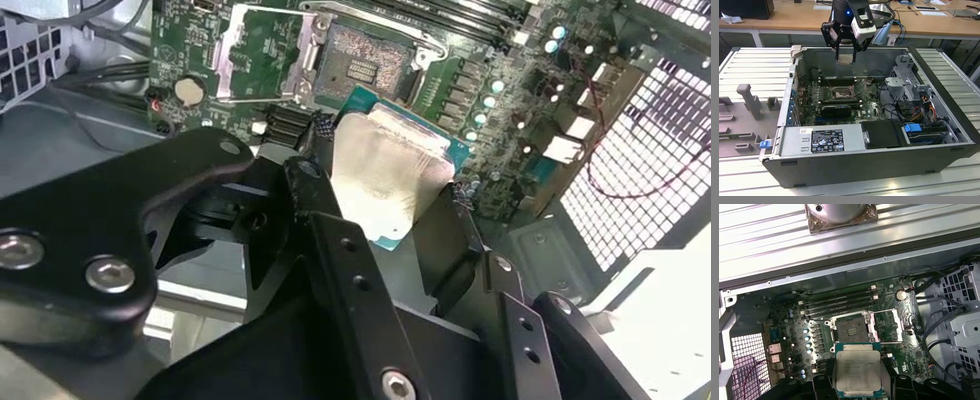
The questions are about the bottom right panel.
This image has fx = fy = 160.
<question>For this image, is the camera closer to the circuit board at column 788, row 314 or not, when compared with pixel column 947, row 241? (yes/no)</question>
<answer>no</answer>
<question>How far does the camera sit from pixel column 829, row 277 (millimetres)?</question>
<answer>242 mm</answer>
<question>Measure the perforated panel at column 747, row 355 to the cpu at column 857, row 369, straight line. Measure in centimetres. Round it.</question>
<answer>19 cm</answer>
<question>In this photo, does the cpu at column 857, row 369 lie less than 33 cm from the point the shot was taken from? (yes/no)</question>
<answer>yes</answer>
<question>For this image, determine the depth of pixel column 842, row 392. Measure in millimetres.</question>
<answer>154 mm</answer>
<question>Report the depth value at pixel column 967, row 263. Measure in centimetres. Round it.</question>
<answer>27 cm</answer>
